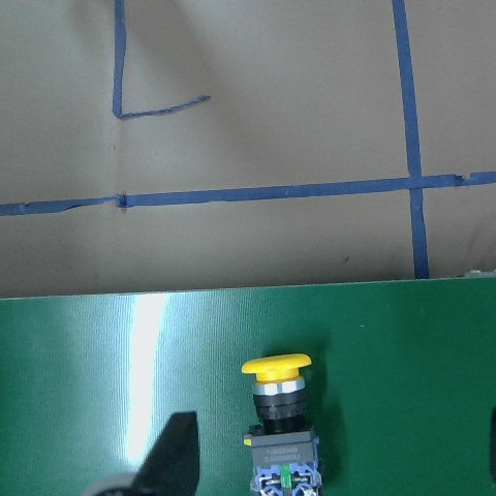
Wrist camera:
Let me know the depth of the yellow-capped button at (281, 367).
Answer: 0.267 m.
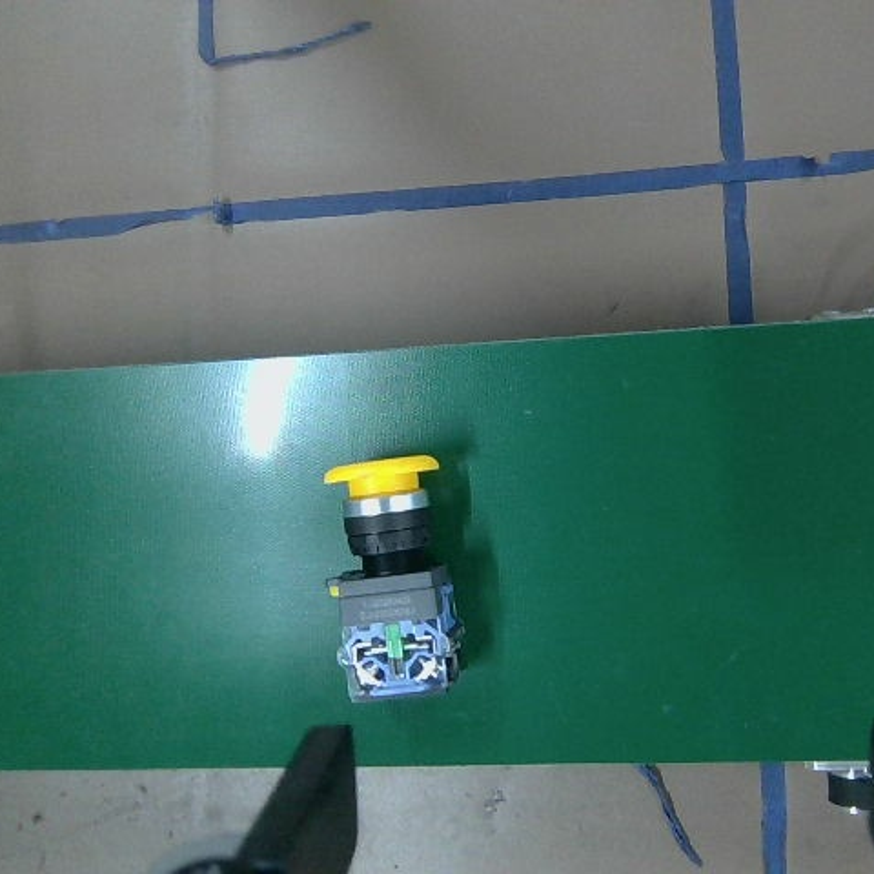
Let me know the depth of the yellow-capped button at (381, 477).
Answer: 0.281 m.
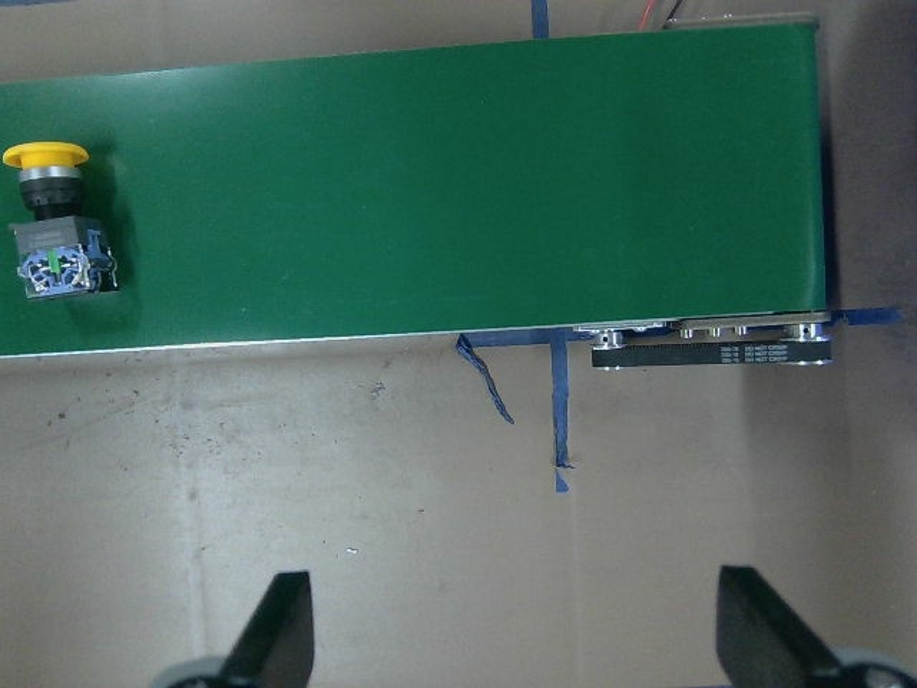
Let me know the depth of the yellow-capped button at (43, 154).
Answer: 0.344 m.
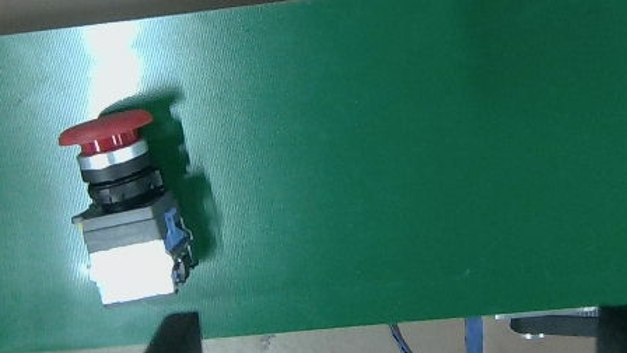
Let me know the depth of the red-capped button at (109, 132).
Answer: 0.276 m.
